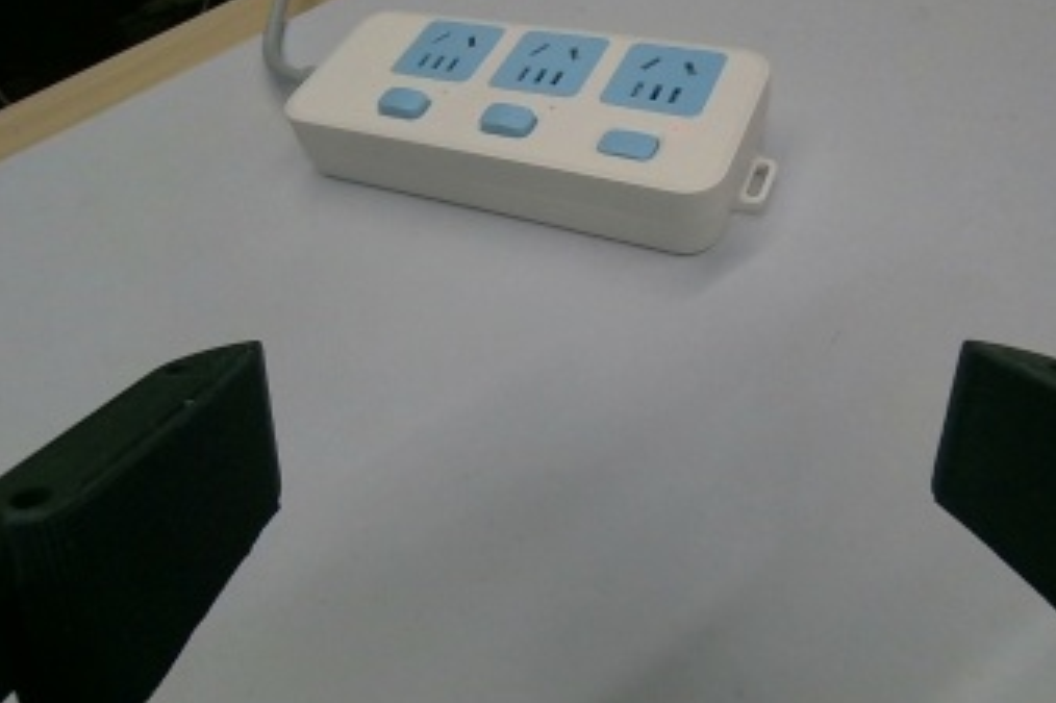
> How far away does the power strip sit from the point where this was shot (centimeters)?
~21.5 cm
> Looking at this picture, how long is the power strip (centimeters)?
~17.2 cm
